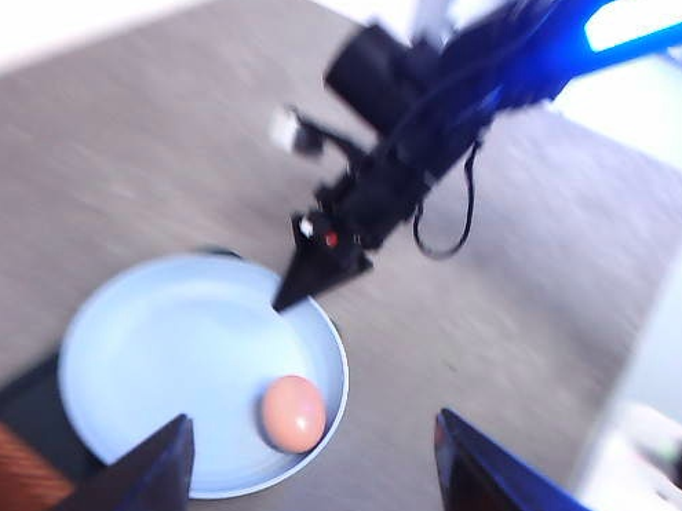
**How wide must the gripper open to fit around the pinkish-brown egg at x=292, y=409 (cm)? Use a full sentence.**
The estimated width of the pinkish-brown egg at x=292, y=409 is 4.7 centimetres.

